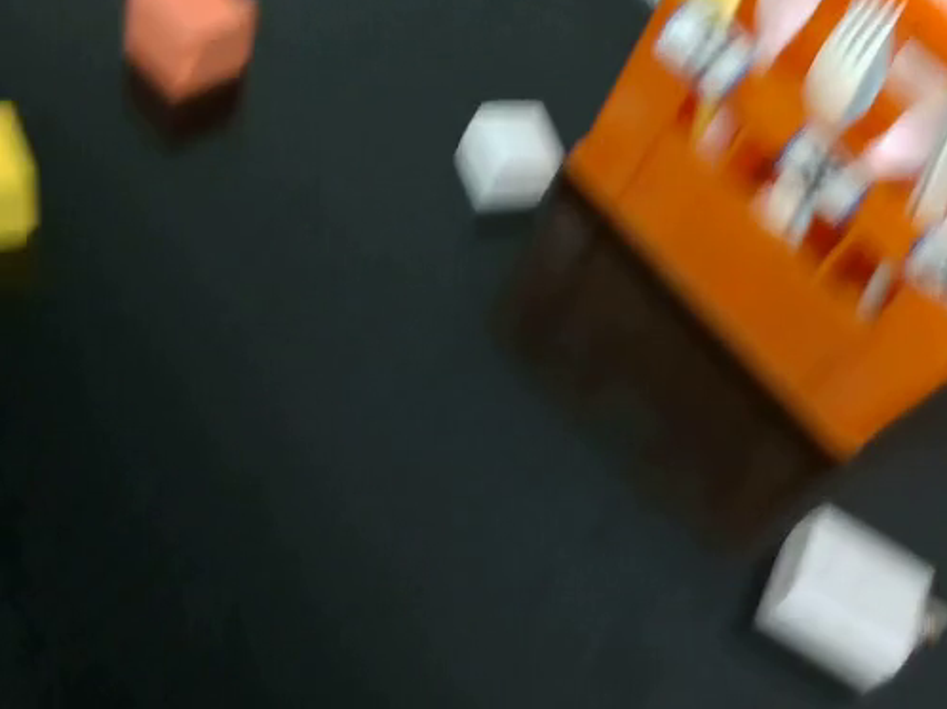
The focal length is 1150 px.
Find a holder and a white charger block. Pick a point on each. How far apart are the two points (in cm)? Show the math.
Holder: at (833, 312), depth ≈ 49.5 cm
White charger block: at (843, 601), depth ≈ 45.3 cm
Difference across the image ≈ 11.2 cm
Depth difference = 49.5 - 45.3 = 4.2 cm
Total distance = √(difference across the image² + depth difference²) = √(11.2² + 4.2²) = 12.0 cm
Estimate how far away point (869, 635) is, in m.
0.452
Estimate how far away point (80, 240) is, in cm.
44.5
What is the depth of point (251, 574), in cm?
39.8
